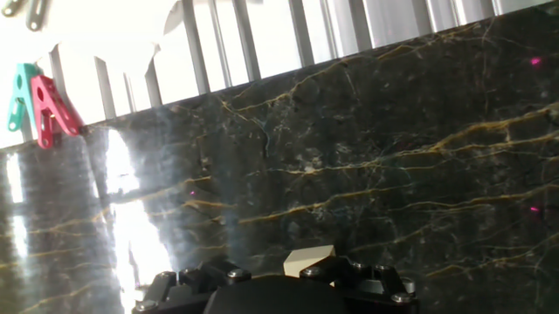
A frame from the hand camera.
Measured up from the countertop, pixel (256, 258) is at 0.0cm.
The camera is 27.4cm above the countertop.
